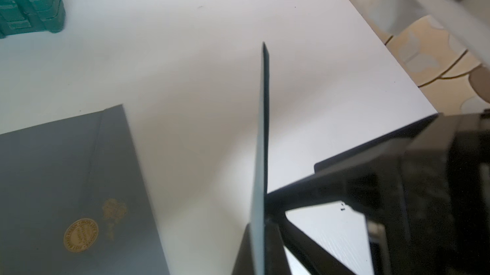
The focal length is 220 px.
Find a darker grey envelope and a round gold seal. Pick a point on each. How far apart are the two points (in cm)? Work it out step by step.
Darker grey envelope: pixel (63, 166), depth ≈ 21.4 cm
Round gold seal: pixel (81, 234), depth ≈ 19.7 cm
Gap across the image ≈ 6.2 cm
Depth gap = 21.4 - 19.7 = 1.7 cm
Distance = √(gap across the image² + depth gap²) = √(6.2² + 1.7²) = 6.4 cm
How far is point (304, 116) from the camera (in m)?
0.339
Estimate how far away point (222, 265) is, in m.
0.224
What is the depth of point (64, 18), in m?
0.269
